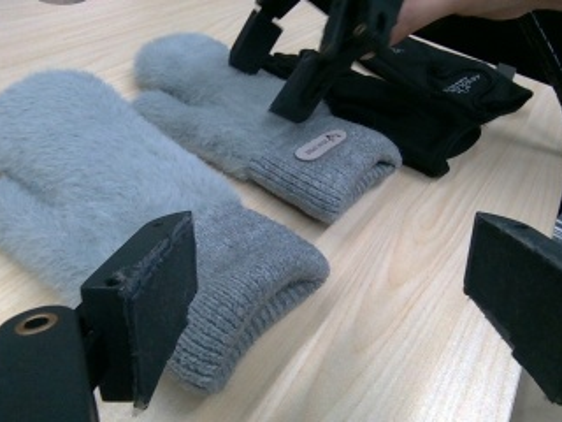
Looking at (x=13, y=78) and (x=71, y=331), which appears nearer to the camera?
(x=71, y=331)

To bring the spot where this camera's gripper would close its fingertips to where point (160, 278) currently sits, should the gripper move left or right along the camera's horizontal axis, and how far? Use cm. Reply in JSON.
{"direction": "left", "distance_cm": 3.9}

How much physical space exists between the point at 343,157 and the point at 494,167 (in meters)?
0.141

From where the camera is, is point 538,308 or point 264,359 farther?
point 264,359

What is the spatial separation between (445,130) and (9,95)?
0.917ft

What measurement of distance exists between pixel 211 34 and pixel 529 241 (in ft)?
1.269

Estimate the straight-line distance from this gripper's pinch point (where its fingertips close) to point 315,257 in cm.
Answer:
5.9

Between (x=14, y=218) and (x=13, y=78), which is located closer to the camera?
(x=14, y=218)

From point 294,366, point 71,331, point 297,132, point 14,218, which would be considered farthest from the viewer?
point 297,132

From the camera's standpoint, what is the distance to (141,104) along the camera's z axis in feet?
0.861

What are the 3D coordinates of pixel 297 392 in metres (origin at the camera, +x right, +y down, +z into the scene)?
(0.007, 0.075, 0.156)

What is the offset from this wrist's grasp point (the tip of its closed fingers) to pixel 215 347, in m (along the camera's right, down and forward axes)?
(-0.038, 0.041, 0.023)

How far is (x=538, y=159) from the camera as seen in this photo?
0.961 ft

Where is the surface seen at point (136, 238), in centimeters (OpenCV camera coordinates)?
(-3.2, 0.6, 8.5)

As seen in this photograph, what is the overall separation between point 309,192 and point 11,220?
146mm

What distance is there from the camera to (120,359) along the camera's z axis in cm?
6.9

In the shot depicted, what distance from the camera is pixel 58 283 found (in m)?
0.169

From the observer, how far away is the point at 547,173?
28.0 centimetres

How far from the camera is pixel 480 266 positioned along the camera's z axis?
0.090 metres

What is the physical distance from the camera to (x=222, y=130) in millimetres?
237

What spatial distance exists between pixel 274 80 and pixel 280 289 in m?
0.177

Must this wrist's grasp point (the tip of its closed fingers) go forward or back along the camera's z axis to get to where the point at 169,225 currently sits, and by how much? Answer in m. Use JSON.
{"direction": "back", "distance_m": 0.023}

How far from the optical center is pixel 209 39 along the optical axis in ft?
1.033

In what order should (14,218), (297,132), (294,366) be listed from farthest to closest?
(297,132) > (14,218) > (294,366)

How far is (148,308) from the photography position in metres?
0.073

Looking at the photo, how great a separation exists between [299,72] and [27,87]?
156 millimetres

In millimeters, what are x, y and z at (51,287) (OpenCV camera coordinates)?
(-103, 35, 176)
